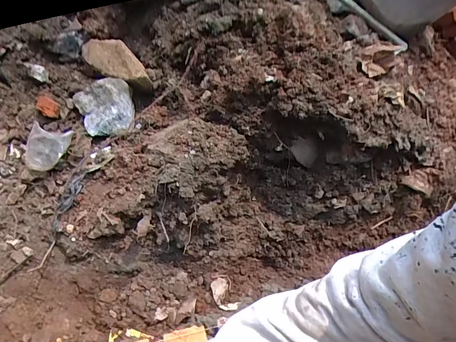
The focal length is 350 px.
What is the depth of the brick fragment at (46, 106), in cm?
78.9
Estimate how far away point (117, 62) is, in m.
0.805
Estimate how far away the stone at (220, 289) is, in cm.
72.8
